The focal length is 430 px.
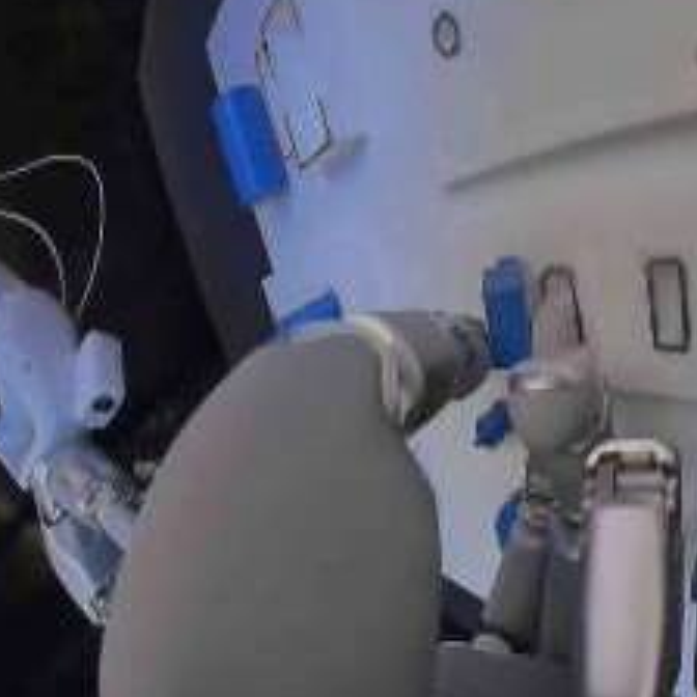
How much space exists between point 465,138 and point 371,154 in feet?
0.20

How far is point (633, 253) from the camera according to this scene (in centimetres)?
9.8

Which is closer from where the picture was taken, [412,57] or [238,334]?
[412,57]

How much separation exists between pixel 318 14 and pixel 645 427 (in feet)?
0.65

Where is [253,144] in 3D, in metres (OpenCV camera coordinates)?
(-0.062, -0.101, 0.256)

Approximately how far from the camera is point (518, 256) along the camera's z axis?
0.14m

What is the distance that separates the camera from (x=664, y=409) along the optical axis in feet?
0.35

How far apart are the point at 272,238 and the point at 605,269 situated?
0.26m

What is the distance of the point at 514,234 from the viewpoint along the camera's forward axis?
134 millimetres

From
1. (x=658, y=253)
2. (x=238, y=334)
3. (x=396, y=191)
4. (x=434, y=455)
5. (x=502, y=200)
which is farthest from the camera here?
(x=238, y=334)

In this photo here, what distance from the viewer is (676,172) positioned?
0.08m

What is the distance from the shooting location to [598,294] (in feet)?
0.37

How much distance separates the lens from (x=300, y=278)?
0.974 feet

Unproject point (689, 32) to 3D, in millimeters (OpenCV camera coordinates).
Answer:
(72, -62, 66)

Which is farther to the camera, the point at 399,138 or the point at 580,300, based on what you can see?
the point at 399,138

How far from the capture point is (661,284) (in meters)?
0.09

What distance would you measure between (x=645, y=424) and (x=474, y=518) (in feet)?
0.46

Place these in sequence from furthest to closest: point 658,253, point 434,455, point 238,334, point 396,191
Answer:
point 238,334 → point 434,455 → point 396,191 → point 658,253

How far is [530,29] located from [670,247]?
6.4 centimetres

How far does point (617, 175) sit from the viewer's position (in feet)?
0.32

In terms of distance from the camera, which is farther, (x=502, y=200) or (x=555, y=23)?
(x=502, y=200)

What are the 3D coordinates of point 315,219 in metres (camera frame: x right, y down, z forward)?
(-0.021, -0.062, 0.253)

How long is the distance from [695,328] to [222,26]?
12.78 inches
